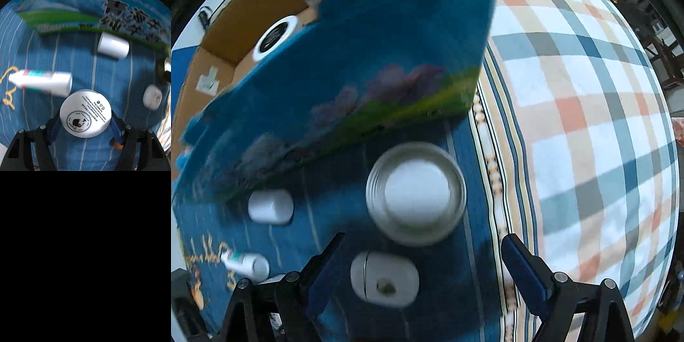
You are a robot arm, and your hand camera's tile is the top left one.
Along the viewing direction, how far away is the white cup at (113, 45), in centimeters? The white cup at (113, 45) is at a depth of 9.5 cm.
Work out how far the point at (116, 67) is from the camera's viewpoint. Use centimeters. Looking through the camera, the point at (116, 67) is about 11.9 cm away.
Depth estimate for the round white cream jar at (85, 113), please. Use centimeters. The round white cream jar at (85, 113) lies at roughly 8.5 cm from the camera.
